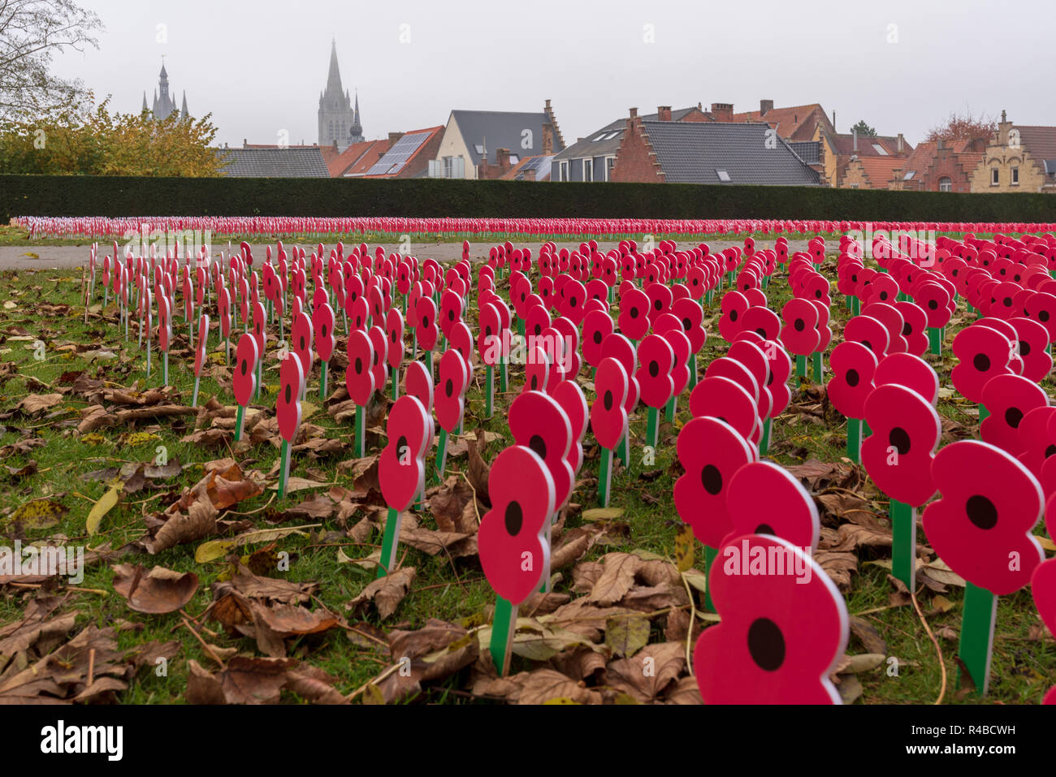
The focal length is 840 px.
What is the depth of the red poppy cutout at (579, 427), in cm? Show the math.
Endpoints: (559, 382), (582, 466)
Real size ≈ 23.1 cm
Apparent size = √((582 − 559)² + (466 − 382)²) = 87 px
Distance from the camera = focal length × real size ÷ apparent size = 840 × 23.1 ÷ 87 = 223.0 cm
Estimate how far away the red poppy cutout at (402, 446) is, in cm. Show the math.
Endpoints: (414, 396), (395, 510)
Real size ≈ 29.3 cm
Apparent size = √((414 − 395)² + (510 − 396)²) = 116 px
Distance from the camera = focal length × real size ÷ apparent size = 840 × 29.3 ÷ 116 = 212.2 cm
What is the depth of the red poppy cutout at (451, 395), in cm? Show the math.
Endpoints: (456, 350), (444, 430)
Real size ≈ 26.7 cm
Apparent size = √((456 − 444)² + (430 − 350)²) = 81 px
Distance from the camera = focal length × real size ÷ apparent size = 840 × 26.7 ÷ 81 = 276.9 cm
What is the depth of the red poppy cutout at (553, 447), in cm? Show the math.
Endpoints: (514, 400), (569, 497)
Real size ≈ 26.9 cm
Apparent size = √((569 − 514)² + (497 − 400)²) = 112 px
Distance from the camera = focal length × real size ÷ apparent size = 840 × 26.9 ÷ 112 = 201.8 cm
